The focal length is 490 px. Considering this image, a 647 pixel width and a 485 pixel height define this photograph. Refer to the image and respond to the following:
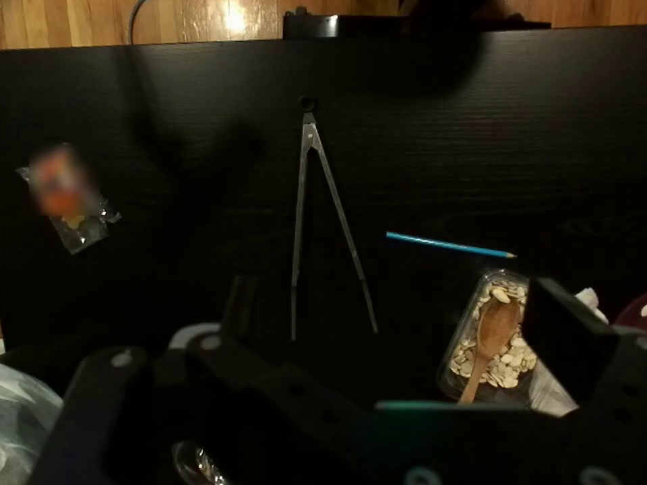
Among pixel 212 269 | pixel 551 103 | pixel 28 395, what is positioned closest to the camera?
pixel 28 395

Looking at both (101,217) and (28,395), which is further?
(101,217)

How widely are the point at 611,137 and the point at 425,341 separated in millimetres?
342

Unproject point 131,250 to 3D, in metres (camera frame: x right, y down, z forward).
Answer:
(-0.274, 0.011, 0.690)

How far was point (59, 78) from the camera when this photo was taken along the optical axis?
0.639m

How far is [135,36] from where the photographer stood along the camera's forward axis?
1.358 metres

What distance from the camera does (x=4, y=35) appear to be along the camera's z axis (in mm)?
1357

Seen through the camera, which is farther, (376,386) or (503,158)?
(376,386)

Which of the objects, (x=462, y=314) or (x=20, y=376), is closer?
(x=20, y=376)

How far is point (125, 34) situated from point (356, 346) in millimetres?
1143

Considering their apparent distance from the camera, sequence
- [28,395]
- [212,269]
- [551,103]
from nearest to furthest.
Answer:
[28,395] → [551,103] → [212,269]

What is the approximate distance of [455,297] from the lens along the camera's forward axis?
672mm

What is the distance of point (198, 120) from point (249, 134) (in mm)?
69

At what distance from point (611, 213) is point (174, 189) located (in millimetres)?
562

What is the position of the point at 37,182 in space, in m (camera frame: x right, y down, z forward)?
(-0.402, -0.084, 0.673)

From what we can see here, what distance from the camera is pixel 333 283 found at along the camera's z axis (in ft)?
2.233

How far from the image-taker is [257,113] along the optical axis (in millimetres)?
636

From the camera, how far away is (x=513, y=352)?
0.648 metres

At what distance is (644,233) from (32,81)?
0.813m

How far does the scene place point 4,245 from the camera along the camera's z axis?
0.699 m

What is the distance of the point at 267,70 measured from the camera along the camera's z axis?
2.042ft

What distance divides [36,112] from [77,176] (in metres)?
0.099

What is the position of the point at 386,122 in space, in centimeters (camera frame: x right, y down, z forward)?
(7.9, -15.1, 62.8)
